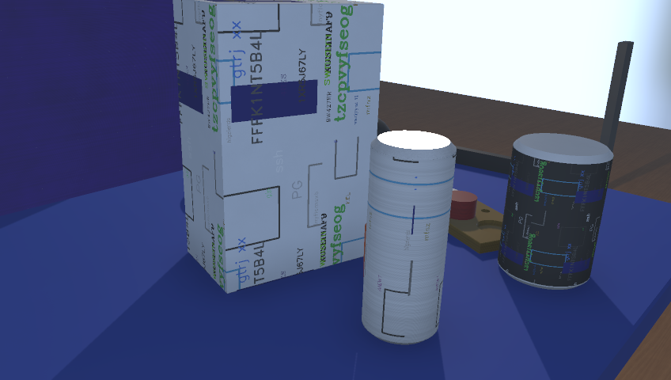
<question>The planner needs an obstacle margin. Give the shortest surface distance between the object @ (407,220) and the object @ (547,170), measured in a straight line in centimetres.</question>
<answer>9.4 cm.</answer>
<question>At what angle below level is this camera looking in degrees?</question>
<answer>20°.</answer>
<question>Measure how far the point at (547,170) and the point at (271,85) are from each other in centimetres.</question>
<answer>21.1 cm.</answer>
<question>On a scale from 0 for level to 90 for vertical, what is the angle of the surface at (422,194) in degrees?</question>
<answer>90°.</answer>
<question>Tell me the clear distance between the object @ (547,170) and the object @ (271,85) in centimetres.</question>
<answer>10.8 cm.</answer>
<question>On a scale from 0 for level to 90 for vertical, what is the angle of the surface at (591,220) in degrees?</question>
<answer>90°.</answer>
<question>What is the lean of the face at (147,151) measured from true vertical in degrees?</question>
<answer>0°.</answer>
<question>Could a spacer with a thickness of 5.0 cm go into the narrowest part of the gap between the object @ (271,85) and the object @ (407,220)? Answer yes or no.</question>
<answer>Yes.</answer>
